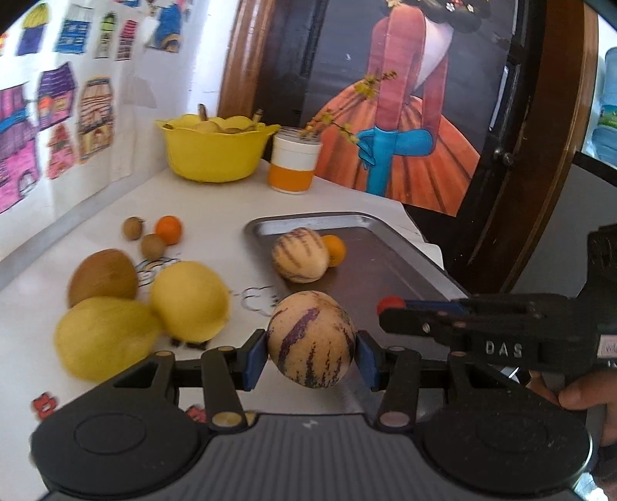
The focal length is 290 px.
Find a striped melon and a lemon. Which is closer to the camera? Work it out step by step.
Striped melon: pixel (311, 334), depth ≈ 12.2 cm
Lemon: pixel (189, 296), depth ≈ 16.9 cm
Compare the depths: 12.2 < 16.9
Answer: striped melon
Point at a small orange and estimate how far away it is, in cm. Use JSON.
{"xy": [168, 228], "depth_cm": 27.2}
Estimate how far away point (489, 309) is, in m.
0.193
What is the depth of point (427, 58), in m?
0.610
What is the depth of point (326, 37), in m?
0.588
